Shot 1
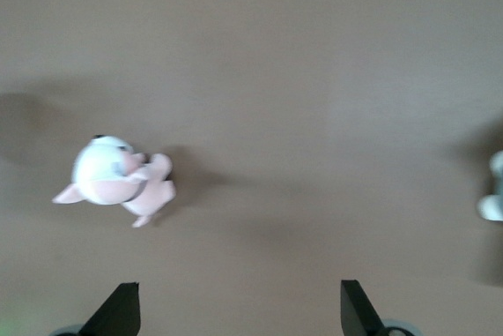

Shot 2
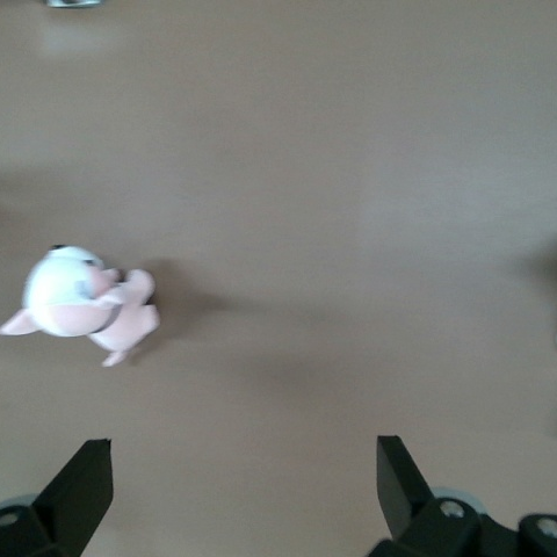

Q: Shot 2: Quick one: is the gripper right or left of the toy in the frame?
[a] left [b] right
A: [b] right
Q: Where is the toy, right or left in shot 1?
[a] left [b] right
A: [a] left
